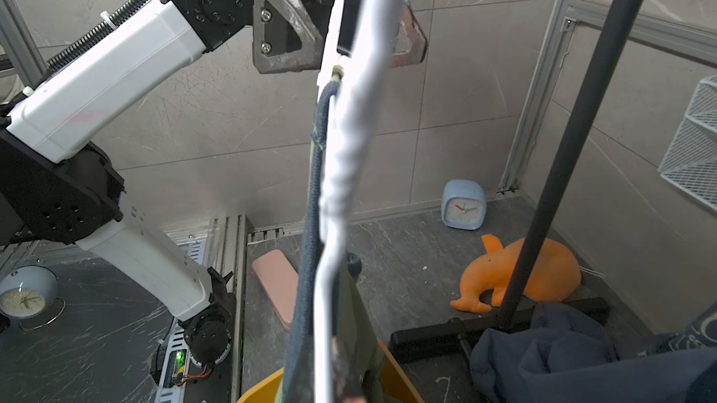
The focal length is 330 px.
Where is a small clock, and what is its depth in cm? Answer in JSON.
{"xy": [462, 203], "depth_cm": 73.7}
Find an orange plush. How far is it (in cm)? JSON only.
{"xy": [554, 271], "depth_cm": 58.1}
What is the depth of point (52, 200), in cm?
31.9
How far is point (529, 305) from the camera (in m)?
0.591
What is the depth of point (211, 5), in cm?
28.9
